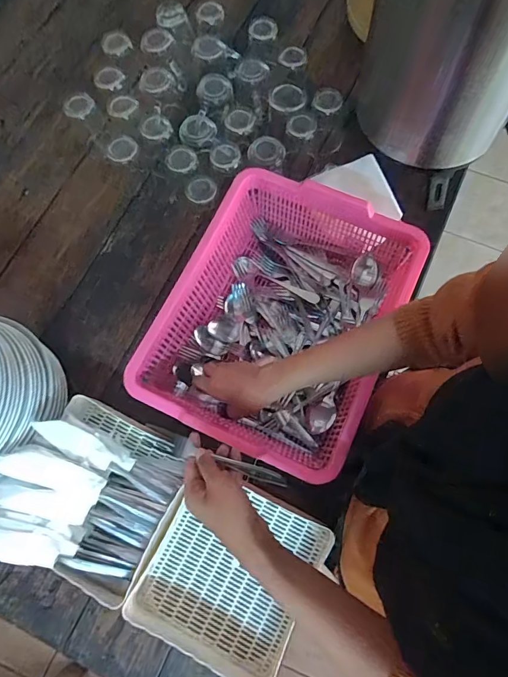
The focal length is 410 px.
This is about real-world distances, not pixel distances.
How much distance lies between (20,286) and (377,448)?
641 millimetres

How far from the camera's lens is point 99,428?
617 mm

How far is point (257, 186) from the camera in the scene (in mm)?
653

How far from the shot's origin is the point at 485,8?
42.8cm

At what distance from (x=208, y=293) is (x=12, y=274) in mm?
351

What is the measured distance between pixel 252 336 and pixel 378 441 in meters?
0.28

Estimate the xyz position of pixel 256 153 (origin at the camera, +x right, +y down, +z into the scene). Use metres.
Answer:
(0.005, -0.310, 0.692)

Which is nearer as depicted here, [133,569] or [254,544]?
[254,544]

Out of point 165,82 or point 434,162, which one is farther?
point 165,82

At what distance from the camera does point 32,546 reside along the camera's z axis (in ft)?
1.81

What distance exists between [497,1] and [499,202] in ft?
4.00

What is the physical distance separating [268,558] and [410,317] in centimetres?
26.3

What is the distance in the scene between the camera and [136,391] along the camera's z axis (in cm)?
55.5

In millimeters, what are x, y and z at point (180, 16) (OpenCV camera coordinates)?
(-138, -612, 793)

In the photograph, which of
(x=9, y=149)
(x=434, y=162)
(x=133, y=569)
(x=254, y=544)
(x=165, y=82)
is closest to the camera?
(x=254, y=544)

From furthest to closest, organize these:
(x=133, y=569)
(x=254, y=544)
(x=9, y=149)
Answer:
1. (x=9, y=149)
2. (x=133, y=569)
3. (x=254, y=544)

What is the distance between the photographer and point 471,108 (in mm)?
557

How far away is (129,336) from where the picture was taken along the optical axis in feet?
2.30

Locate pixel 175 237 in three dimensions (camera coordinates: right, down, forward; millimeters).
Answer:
(-137, -180, 741)

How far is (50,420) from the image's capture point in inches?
22.60

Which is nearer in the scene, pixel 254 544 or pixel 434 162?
pixel 254 544

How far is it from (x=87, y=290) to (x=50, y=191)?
0.756 ft

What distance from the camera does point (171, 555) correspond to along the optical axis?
0.60 meters
